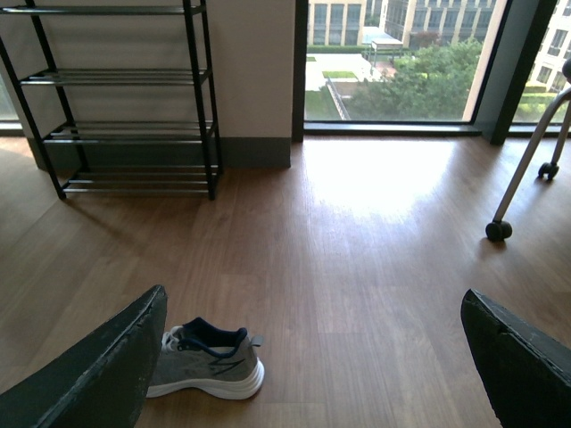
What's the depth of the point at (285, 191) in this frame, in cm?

124.0 cm

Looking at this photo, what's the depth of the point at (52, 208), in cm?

113.3 cm

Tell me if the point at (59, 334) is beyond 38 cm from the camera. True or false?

true

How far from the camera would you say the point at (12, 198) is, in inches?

46.8 in

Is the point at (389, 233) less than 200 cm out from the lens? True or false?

true

